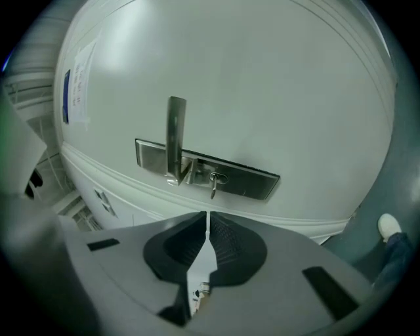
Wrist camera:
- What's the length of the vector from the brushed-steel lock plate at pixel (252, 182) to the steel lever handle at pixel (175, 131), in m?
- 0.175 metres.
- Which has more distance from the camera: the brushed-steel lock plate at pixel (252, 182) or the steel lever handle at pixel (175, 131)?
- The brushed-steel lock plate.
- Which of pixel (198, 113) or pixel (300, 182) is the shorter distance from the camera?
- Pixel (198, 113).
- Tell me if pixel (272, 149) is farther away than the small metal key at pixel (215, 180). Reply YES or NO.
- NO.
- From where this photo was taken, how far away is pixel (233, 144), in m?
- 0.177 metres.
- Pixel (256, 122) and pixel (298, 191): how much farther off is the second one, in m?
- 0.046 metres.
- What's the distance from my viewpoint to pixel (241, 198), in m?
- 0.232 metres.
